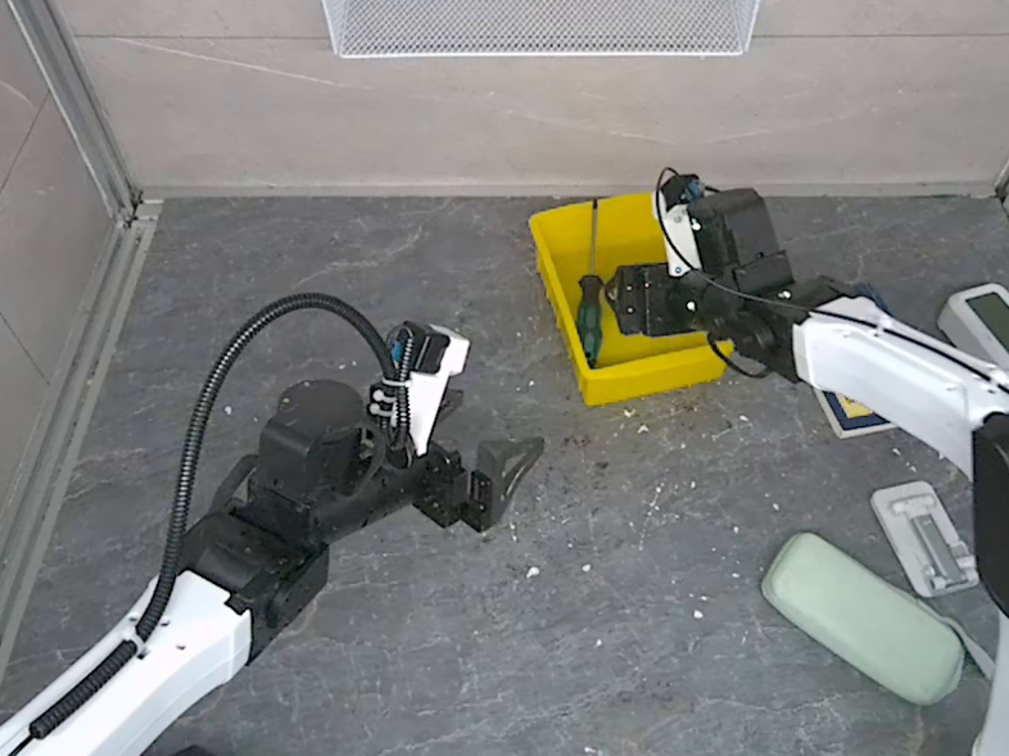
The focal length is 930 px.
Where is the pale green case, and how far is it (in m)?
(918, 652), 0.831 m
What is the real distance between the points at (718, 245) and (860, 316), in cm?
13.9
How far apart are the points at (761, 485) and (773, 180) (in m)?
0.465
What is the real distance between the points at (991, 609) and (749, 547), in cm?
36.1
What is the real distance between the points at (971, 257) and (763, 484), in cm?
43.9
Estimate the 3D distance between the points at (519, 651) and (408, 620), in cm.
10.7
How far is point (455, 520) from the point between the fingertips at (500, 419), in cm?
10.6
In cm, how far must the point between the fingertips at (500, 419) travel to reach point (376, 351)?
17.2
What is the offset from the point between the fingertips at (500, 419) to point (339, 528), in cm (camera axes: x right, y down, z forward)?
-10.8, 5.6, -13.0
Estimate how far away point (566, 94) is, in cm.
115.6
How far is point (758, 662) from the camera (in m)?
0.855
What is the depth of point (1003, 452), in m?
0.507
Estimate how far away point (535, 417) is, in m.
1.019
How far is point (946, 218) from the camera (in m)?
1.220
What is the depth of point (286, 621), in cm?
59.2
